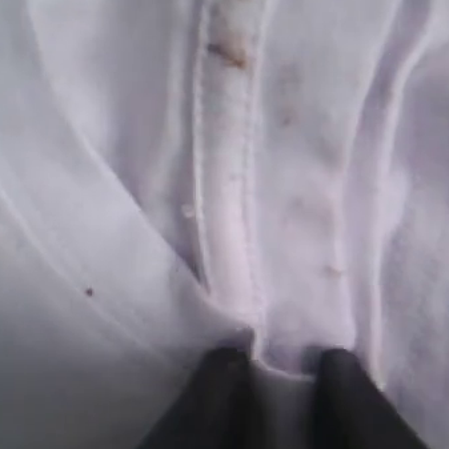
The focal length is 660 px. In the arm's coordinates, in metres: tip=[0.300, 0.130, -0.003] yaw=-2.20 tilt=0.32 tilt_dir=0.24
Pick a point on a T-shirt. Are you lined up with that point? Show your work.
T-shirt: at (280, 363)
Going straight down, the gripper lands at: (274, 391)
Offset right in the image ≈ 0.004 m
Offset up in the image ≈ 0.010 m
Image right, in the arm's axes = (cos(yaw), sin(yaw)) = (cos(-2.20), sin(-2.20)) = (-0.589, -0.808)
Image up, in the arm's axes = (-sin(yaw), cos(yaw)) = (0.808, -0.589)
Move = offset right × image right + offset up × image up = 0.004 × (-0.589, -0.808) + 0.010 × (0.808, -0.589) = (0.006, -0.009) m
Goal = tip + move = (0.300, 0.130) + (0.006, -0.009) = (0.306, 0.121) m
Length of the move = √(0.006² + (-0.009)²) = 0.011 m
Lined up (within 0.02 m)? 0.011 < 0.02, so yes
